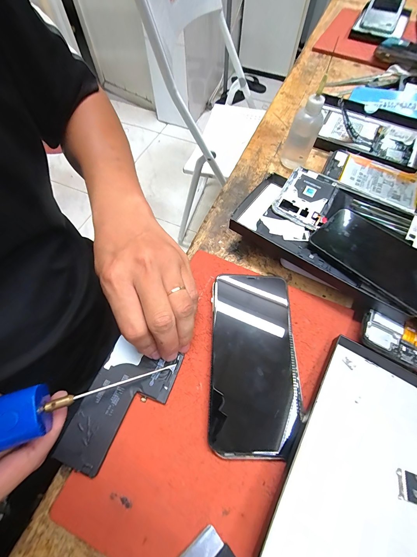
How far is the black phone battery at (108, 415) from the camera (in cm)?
21.0
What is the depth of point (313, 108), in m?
0.304
